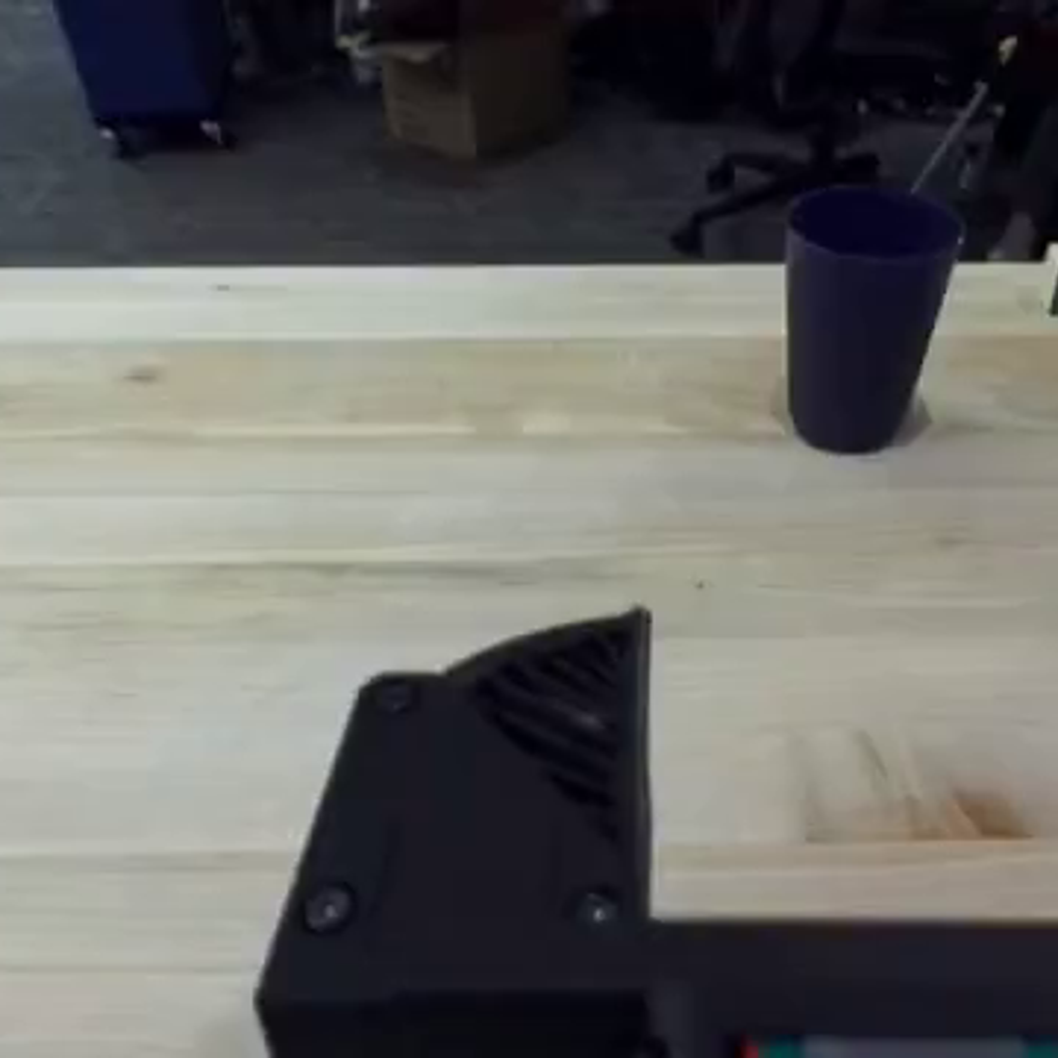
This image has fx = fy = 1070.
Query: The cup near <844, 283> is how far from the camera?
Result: 0.443 m
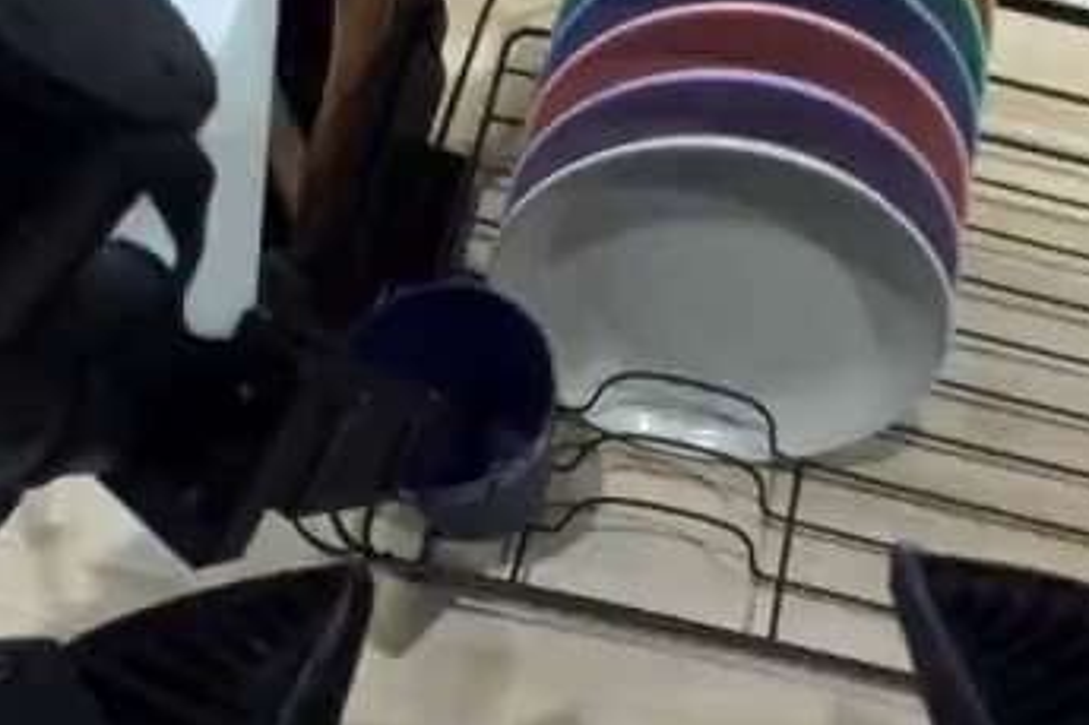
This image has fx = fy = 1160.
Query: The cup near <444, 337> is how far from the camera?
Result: 0.406 m
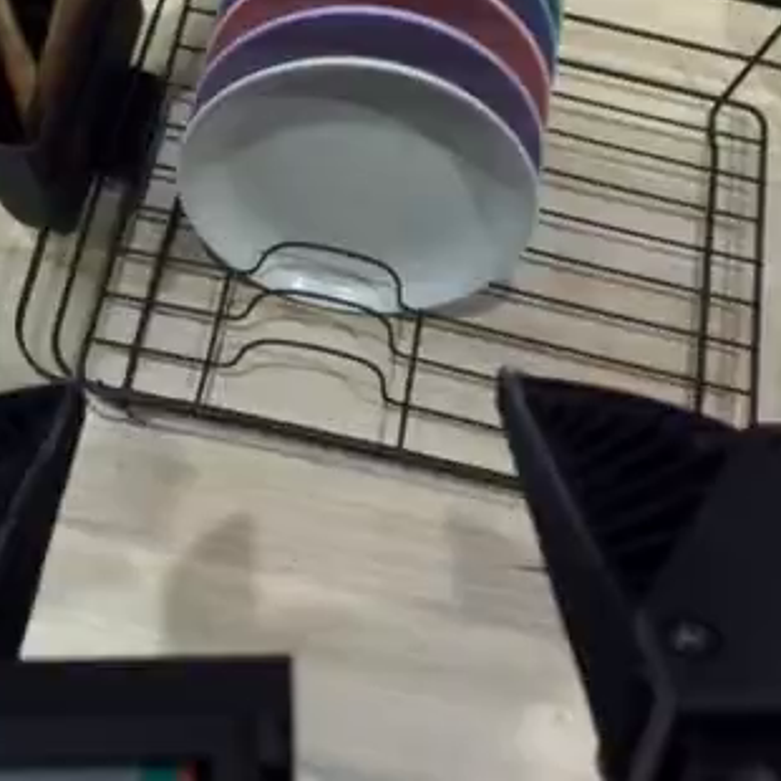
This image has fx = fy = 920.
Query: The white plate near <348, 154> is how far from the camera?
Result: 0.447 m
